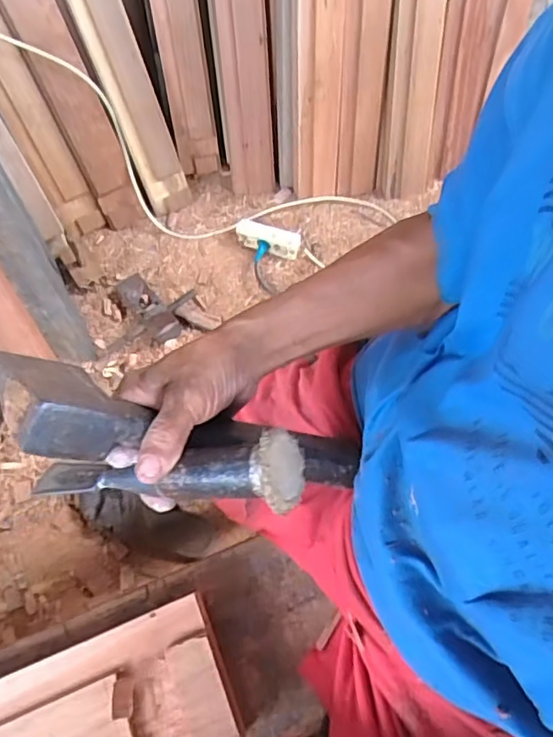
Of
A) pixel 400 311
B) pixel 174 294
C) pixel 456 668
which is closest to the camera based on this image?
pixel 456 668

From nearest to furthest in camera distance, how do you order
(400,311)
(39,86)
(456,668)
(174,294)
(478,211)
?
(478,211)
(456,668)
(400,311)
(39,86)
(174,294)

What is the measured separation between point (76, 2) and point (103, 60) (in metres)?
0.122

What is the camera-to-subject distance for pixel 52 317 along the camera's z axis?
1231mm

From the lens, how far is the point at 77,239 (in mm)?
1405

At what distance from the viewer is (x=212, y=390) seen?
0.420 meters

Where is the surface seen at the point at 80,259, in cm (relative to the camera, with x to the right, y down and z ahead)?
(-45.3, -25.5, 135.5)

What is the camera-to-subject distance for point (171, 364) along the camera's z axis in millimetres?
427

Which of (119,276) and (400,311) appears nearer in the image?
(400,311)

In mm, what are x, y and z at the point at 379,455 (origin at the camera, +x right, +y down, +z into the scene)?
(81, 67, 477)

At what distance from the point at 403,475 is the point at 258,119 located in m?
1.191

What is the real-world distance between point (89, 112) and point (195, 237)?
37.9 centimetres

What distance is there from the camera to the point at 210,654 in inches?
21.99

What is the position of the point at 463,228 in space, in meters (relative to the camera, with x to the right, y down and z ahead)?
(0.121, -0.092, 0.381)

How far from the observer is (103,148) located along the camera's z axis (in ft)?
4.333

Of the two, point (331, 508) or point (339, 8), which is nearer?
point (331, 508)

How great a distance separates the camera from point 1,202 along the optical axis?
1050mm

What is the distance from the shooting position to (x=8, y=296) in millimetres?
1121

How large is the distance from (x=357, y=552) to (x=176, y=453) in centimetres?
19.6

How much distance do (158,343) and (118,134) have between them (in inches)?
19.23

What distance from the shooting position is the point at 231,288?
4.648 feet

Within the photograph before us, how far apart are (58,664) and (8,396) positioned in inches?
12.42

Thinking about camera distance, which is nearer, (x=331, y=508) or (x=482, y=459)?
(x=482, y=459)
